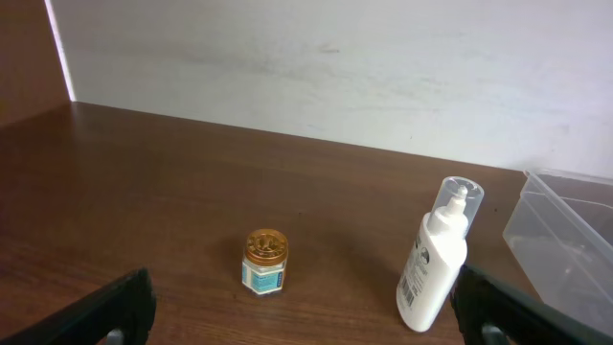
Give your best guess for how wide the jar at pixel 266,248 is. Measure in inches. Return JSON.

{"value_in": 1.5}

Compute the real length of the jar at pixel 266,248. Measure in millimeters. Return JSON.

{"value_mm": 60}

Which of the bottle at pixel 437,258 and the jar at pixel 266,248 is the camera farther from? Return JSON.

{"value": "jar"}

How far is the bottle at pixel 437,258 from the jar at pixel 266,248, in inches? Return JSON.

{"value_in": 5.5}

